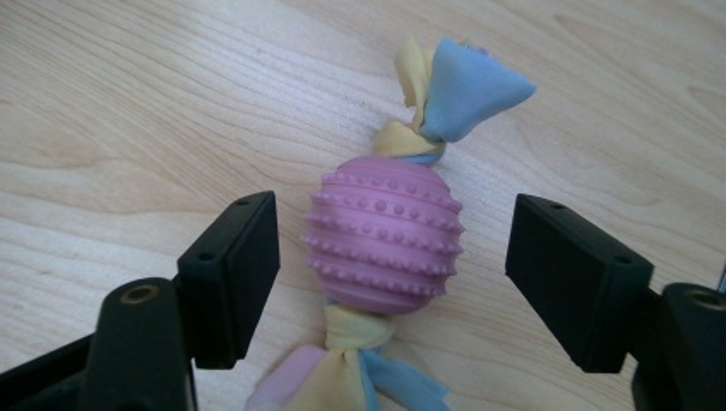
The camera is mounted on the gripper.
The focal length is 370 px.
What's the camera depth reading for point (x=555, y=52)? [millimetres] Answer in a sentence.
Its depth is about 182 mm.

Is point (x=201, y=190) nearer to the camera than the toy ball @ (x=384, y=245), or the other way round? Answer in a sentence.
The toy ball @ (x=384, y=245) is in front.

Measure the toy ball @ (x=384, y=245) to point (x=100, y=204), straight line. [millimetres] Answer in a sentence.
It comes to 128 mm.

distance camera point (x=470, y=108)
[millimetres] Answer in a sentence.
I'd estimate 114 mm.

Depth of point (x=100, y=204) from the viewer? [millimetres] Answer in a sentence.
Its depth is about 157 mm.

